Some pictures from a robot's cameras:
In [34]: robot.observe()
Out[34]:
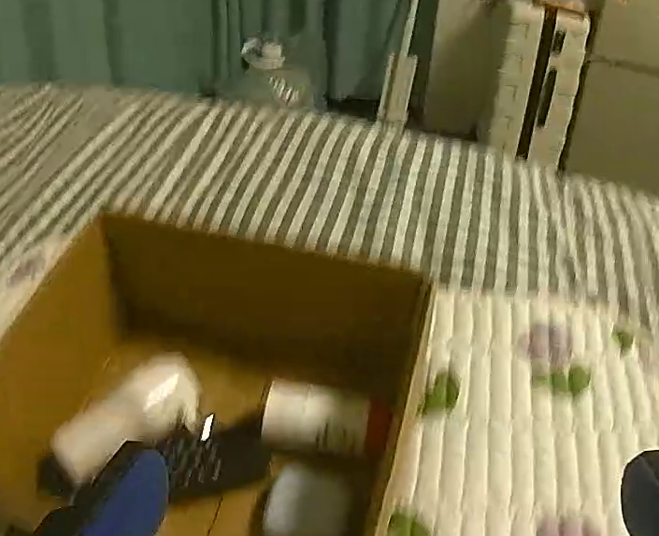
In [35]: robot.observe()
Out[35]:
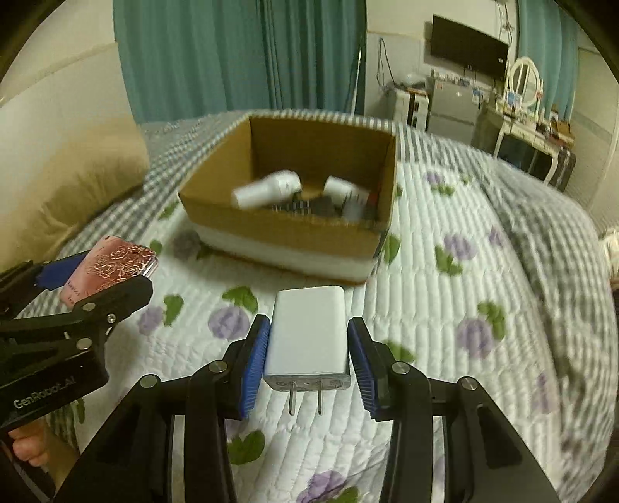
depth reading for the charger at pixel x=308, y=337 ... 10.3 cm
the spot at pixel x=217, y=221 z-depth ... 23.3 cm
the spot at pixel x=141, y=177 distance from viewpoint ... 28.0 cm
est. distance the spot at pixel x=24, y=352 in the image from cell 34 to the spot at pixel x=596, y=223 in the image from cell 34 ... 49.6 cm
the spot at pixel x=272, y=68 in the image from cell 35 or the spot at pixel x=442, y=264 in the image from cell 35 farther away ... the spot at pixel x=272, y=68 in the image from cell 35
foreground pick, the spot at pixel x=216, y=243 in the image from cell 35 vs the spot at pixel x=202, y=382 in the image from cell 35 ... the spot at pixel x=202, y=382 in the image from cell 35
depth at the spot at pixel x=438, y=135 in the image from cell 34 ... 227.7 cm
